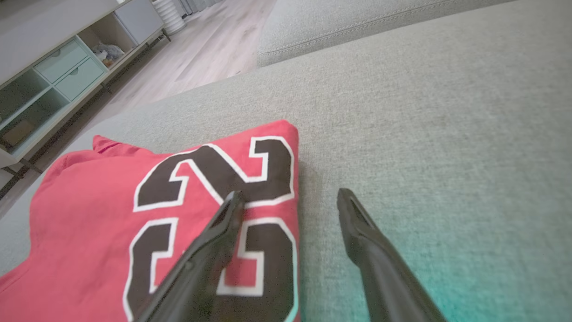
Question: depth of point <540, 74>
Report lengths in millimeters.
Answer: The z-distance from the camera to point <540, 74> is 129mm.

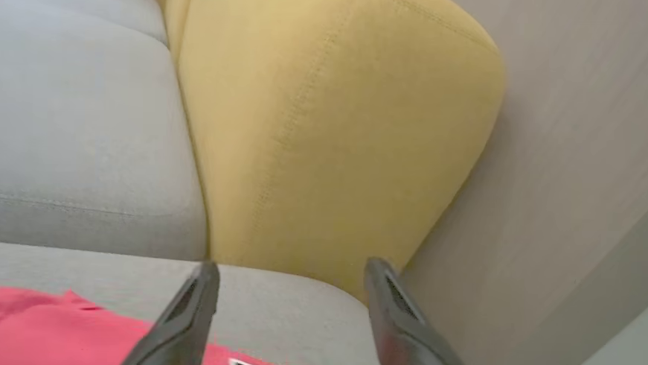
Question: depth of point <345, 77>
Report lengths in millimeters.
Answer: The z-distance from the camera to point <345, 77> is 402mm.

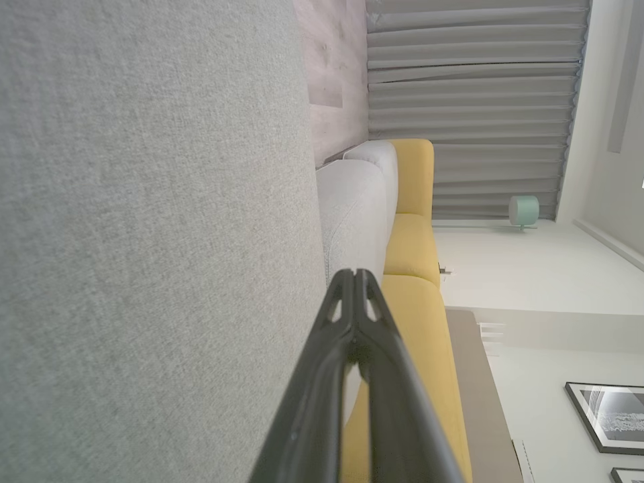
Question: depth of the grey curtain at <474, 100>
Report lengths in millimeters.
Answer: The z-distance from the camera to the grey curtain at <474, 100> is 3266mm.

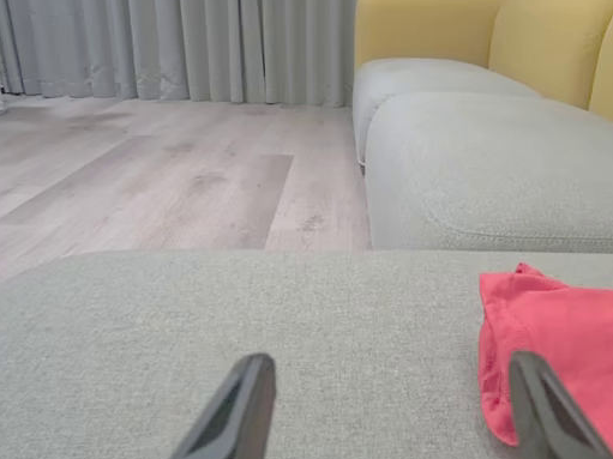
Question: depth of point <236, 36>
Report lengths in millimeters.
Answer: The z-distance from the camera to point <236, 36> is 3753mm.

